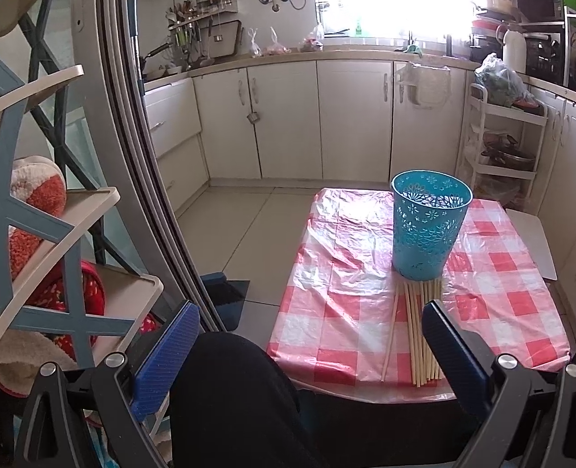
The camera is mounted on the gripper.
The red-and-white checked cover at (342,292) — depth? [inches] 17.3 inches
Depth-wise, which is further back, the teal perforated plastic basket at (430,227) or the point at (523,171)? the point at (523,171)
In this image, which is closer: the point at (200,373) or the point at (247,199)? the point at (200,373)
